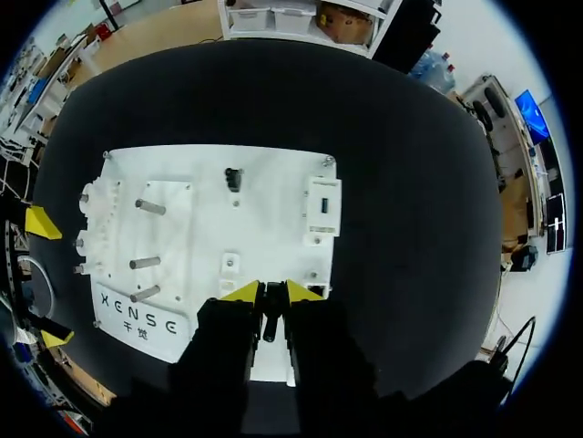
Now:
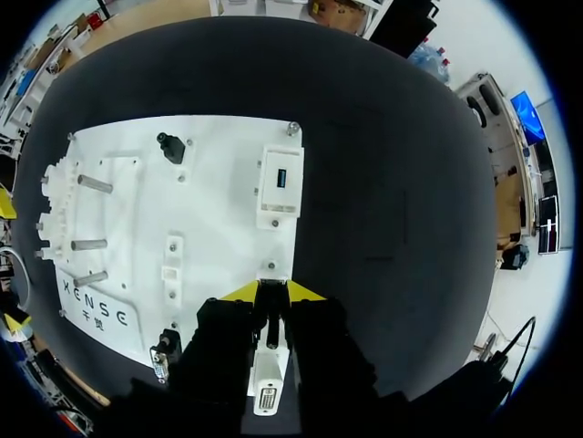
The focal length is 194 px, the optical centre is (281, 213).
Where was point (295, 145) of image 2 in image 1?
[331, 175]
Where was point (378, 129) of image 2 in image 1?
[396, 155]
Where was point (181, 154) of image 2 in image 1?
[240, 184]
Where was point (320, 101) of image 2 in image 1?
[347, 133]
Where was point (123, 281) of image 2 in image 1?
[177, 294]
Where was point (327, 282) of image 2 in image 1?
[356, 289]
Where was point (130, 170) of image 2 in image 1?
[184, 194]
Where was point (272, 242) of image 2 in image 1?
[314, 256]
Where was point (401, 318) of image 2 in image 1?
[417, 317]
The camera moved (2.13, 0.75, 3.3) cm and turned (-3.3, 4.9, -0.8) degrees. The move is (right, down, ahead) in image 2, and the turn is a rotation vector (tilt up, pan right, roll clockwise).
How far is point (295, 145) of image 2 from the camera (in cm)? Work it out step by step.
Same point in image 1: (331, 175)
Lens distortion: small
Corrected for the turn = (331, 175) rotated by (3.3, -4.9, 0.8) degrees = (315, 165)
Shift in x = 315 - 295 = 20 px
Pixels from centre = 315 - 281 = 34 px
Depth = (focal length · move right - pixels from centre · move ahead) / shift = (194 · 2.13 - 34 · 3.3) / 20 = (413.22 - 112.2) / 20 = 301.02 / 20 = 15.1 cm
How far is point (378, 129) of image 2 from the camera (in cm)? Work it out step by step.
Same point in image 1: (396, 155)
Lens distortion: too large to triangulate
Depth by eye ≈ 16.5 cm
